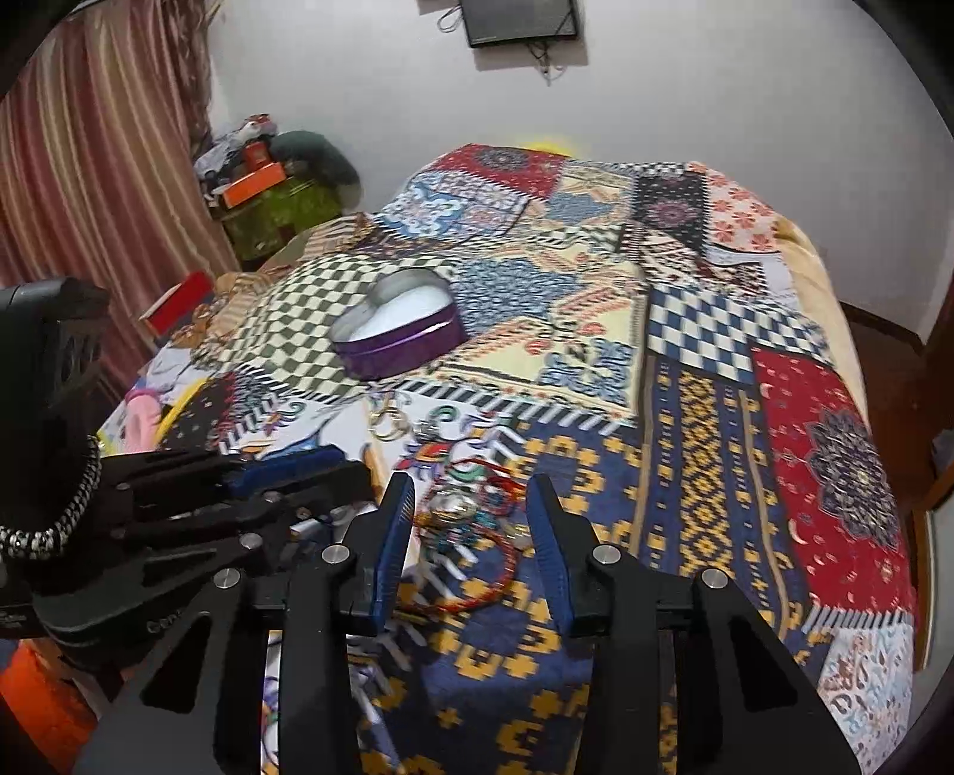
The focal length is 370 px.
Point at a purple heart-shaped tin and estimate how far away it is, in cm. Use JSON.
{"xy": [399, 352], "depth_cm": 24.2}
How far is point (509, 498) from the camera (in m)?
0.149
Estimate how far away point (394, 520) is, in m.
0.092
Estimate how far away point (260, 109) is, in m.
1.281
